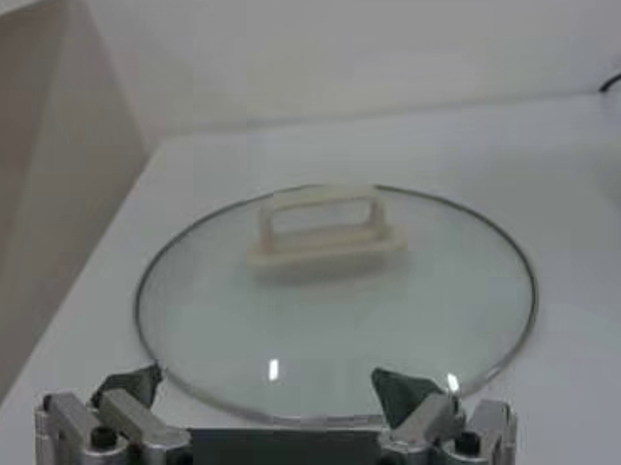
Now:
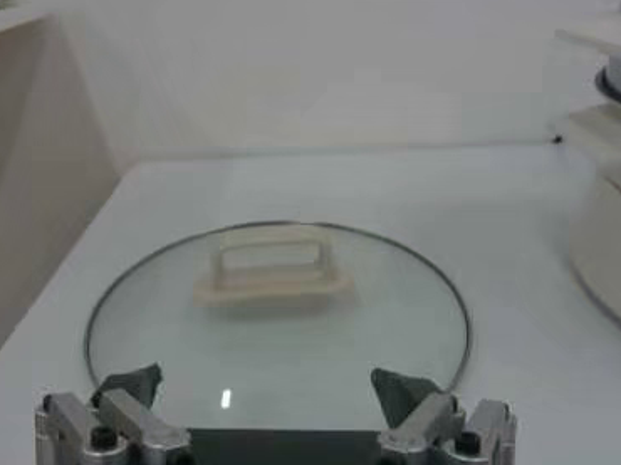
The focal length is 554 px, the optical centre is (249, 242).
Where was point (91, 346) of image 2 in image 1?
[141, 319]
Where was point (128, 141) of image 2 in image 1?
[156, 116]
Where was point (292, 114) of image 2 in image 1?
[324, 78]
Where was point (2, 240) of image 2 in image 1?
[34, 224]
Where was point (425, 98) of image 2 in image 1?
[462, 53]
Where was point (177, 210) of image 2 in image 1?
[213, 181]
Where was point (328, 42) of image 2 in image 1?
[359, 0]
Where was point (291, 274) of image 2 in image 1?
[343, 234]
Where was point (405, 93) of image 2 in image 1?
[441, 48]
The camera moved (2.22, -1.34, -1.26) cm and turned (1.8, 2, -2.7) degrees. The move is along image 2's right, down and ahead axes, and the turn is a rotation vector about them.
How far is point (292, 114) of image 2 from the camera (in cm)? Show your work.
Match in image 1: (324, 78)
Lens distortion: small
With the camera's turn undone = (324, 78) rotated by (-1.8, -2, 2.7) degrees = (311, 101)
Parallax in x = 311 - 292 = 19 px
Pixels from centre = 311 - 249 = 62 px
Depth = (focal length * move right - pixels from centre * move ahead) / parallax = (554 * 2.22 - 62 * (-1.26)) / 19 = (1229.88 - (-78.12)) / 19 = 1308 / 19 = 68.8 cm
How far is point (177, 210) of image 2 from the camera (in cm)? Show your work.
Match in image 1: (213, 181)
Lens distortion: small
With the camera's turn undone = (213, 181) rotated by (-1.8, -2, 2.7) degrees = (196, 196)
Parallax in x = 196 - 177 = 19 px
Pixels from centre = 196 - 249 = -53 px
Depth = (focal length * move right - pixels from centre * move ahead) / parallax = (554 * 2.22 - (-53) * (-1.26)) / 19 = (1229.88 - 66.78) / 19 = 1163.1 / 19 = 61.2 cm
